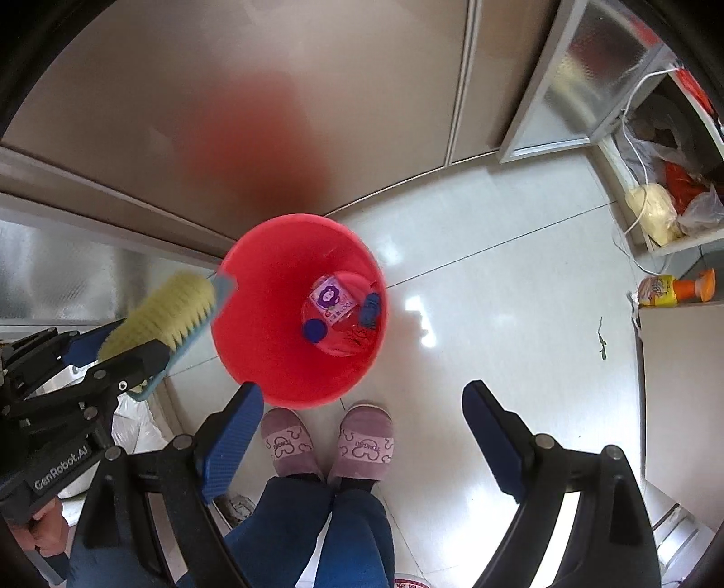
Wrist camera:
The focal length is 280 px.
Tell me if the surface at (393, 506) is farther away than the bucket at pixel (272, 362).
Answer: yes
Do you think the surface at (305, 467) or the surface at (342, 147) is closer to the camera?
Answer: the surface at (342, 147)
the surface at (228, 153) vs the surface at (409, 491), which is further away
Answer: the surface at (409, 491)
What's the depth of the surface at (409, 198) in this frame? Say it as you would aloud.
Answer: eighteen inches
